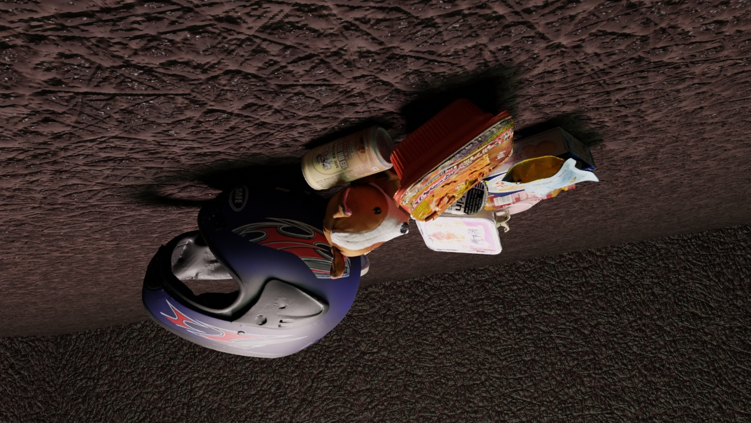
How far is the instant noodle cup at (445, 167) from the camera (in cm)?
68.1
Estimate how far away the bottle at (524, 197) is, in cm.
104.8
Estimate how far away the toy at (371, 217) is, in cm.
76.3
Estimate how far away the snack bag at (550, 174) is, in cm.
84.6
